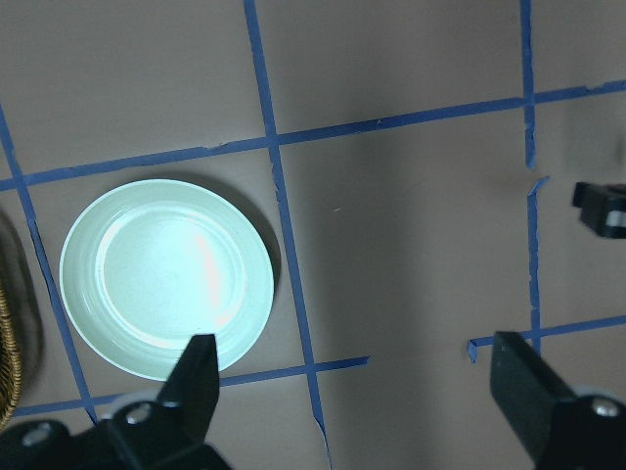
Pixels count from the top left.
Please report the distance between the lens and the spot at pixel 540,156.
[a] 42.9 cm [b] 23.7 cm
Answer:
a
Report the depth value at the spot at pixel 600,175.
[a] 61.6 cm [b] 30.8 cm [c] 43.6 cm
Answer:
c
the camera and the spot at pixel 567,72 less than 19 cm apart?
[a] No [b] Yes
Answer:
a
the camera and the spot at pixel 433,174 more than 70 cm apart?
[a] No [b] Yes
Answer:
a
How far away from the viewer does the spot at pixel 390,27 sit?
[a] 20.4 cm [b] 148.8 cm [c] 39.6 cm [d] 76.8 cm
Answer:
c
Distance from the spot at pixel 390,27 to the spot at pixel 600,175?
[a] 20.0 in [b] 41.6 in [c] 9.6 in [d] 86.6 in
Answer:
c
